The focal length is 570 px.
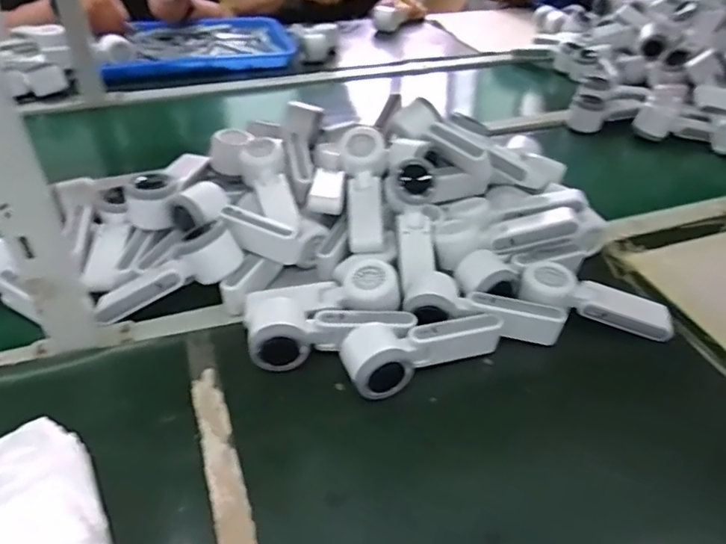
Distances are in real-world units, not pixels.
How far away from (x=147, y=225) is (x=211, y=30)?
2.780ft

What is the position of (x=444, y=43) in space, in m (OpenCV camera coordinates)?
(0.218, -0.609, 1.514)

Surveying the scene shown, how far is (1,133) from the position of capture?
0.446m

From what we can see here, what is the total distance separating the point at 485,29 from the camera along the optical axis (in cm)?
157.8

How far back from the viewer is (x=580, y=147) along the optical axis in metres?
1.005

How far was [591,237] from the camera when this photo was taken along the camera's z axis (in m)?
0.706

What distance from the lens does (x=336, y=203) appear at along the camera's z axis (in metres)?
0.688

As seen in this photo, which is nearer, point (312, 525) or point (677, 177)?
point (312, 525)

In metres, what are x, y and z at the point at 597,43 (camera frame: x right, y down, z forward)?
(0.519, -0.504, 1.253)

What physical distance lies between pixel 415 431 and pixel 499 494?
0.088 metres

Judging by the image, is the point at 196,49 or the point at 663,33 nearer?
the point at 663,33

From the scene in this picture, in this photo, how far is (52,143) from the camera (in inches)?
44.18

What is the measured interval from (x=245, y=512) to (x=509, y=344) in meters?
0.316

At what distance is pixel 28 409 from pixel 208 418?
153 millimetres

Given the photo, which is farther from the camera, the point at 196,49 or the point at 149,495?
the point at 196,49

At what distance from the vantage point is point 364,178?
2.327 feet

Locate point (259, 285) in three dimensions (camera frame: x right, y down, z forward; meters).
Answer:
(-0.121, 0.015, 0.662)

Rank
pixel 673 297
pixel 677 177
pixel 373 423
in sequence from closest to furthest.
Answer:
1. pixel 373 423
2. pixel 673 297
3. pixel 677 177

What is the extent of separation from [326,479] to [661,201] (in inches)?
29.85

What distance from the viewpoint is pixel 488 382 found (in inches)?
22.76

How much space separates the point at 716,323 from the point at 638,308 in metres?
0.132

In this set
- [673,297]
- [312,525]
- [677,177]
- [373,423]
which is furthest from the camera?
[677,177]

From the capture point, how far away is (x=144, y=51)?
4.038 feet
